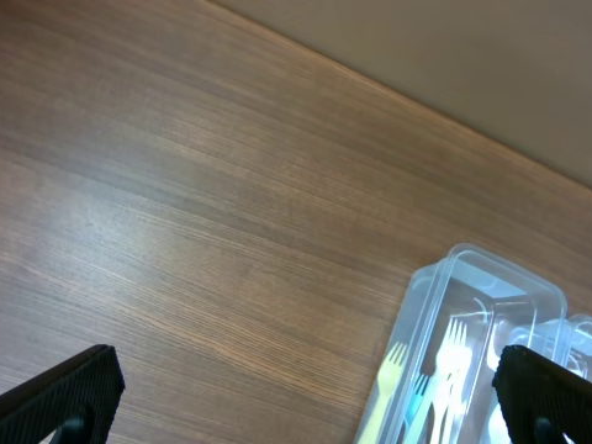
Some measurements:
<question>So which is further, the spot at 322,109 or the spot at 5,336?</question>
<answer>spot at 322,109</answer>
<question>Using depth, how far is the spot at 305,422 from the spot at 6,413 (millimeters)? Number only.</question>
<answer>392</answer>
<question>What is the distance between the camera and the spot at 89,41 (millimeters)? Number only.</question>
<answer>470</answer>
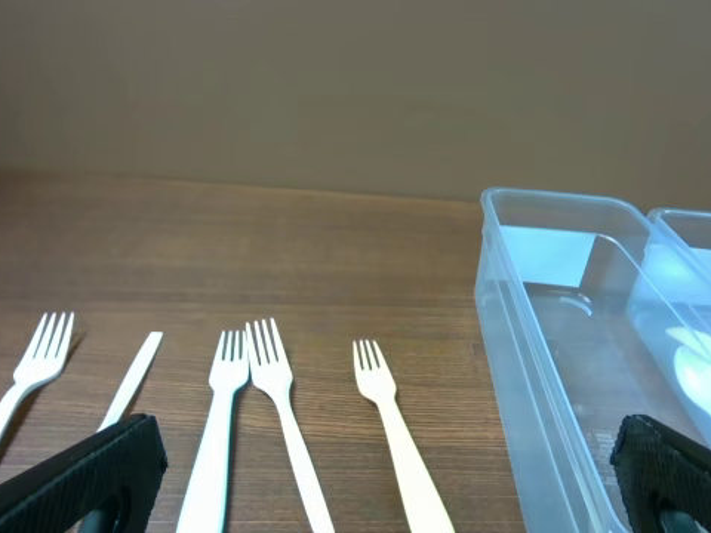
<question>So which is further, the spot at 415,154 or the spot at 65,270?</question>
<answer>spot at 415,154</answer>
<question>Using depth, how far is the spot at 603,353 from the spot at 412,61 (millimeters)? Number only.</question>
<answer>368</answer>
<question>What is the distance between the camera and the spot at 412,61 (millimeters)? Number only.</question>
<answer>536</answer>
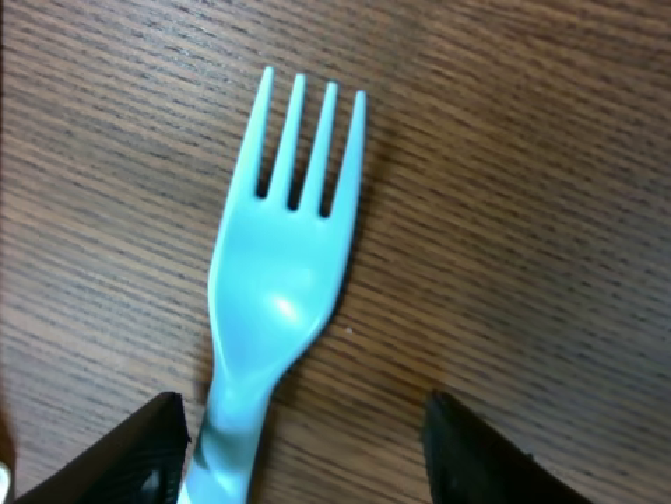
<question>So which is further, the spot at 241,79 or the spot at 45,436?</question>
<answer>spot at 45,436</answer>
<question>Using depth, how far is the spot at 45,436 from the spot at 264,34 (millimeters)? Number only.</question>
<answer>110</answer>
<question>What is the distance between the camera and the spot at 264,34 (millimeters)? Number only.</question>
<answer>81</answer>
